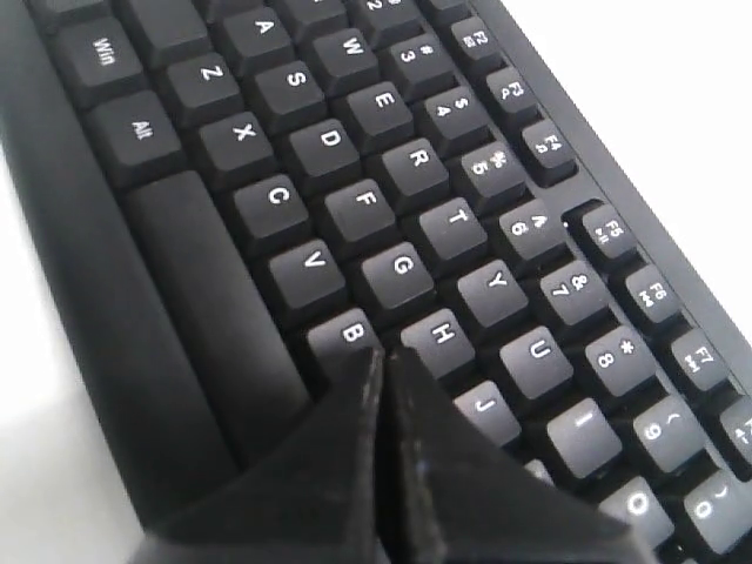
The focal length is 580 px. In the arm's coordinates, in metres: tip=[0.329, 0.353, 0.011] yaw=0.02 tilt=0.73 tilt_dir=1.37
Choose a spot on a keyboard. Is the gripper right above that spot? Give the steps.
Keyboard: at (273, 188)
Going straight down, the gripper lands at: (377, 422)
Error right in the image ≈ -0.027 m
Error up in the image ≈ 0.055 m
Image right, in the arm's axes = (cos(yaw), sin(yaw)) = (cos(0.02), sin(0.02)) = (1.000, 0.020)
Image up, in the arm's axes = (-sin(yaw), cos(yaw)) = (-0.020, 1.000)
Move = error right × image right + error up × image up = -0.027 × (1.000, 0.020) + 0.055 × (-0.020, 1.000) = (-0.028, 0.054) m
Goal = tip + move = (0.329, 0.353) + (-0.028, 0.054) = (0.301, 0.407) m
Length of the move = √((-0.028)² + 0.054²) = 0.061 m
Lined up (within 0.02 m)? 0.061 ≥ 0.02, so no
